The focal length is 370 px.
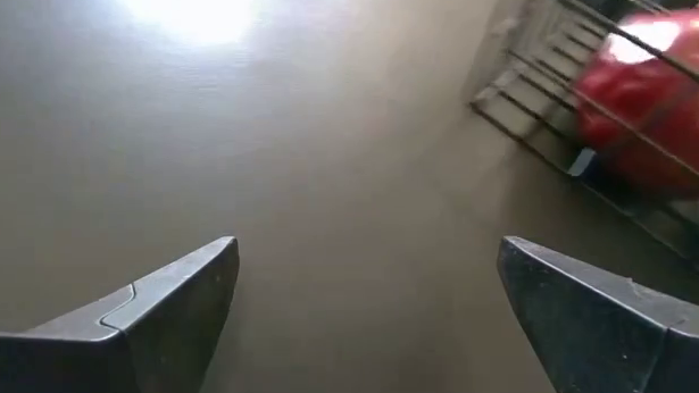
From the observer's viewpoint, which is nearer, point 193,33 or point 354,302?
point 354,302

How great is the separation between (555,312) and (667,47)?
0.419ft

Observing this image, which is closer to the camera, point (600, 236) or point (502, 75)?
point (600, 236)

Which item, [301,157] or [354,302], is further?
[301,157]

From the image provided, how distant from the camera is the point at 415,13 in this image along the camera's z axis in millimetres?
232

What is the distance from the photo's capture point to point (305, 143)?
15.5cm

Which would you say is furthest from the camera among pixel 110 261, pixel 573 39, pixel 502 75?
pixel 573 39

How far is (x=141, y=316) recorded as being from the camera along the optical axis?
63 mm

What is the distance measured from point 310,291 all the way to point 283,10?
0.161 metres

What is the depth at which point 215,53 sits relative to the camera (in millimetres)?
174

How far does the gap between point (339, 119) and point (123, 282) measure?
10.4cm

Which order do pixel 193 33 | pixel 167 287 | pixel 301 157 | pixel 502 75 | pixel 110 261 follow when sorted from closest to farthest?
pixel 167 287, pixel 110 261, pixel 301 157, pixel 193 33, pixel 502 75

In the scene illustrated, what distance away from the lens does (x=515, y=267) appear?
0.100 meters

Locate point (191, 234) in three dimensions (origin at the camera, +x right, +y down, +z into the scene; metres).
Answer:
(-0.053, 0.013, 0.123)

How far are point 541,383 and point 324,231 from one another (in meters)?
0.088

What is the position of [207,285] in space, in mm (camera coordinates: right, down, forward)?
(-33, 21, 86)

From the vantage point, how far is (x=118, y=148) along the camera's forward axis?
13.5 cm

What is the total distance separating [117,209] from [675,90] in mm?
202

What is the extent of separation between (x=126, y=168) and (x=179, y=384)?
0.284ft

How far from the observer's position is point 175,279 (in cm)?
7.6

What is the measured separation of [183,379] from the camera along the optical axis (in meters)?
0.078

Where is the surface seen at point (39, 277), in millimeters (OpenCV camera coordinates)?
(-91, 24, 106)

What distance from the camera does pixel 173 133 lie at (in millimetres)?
144
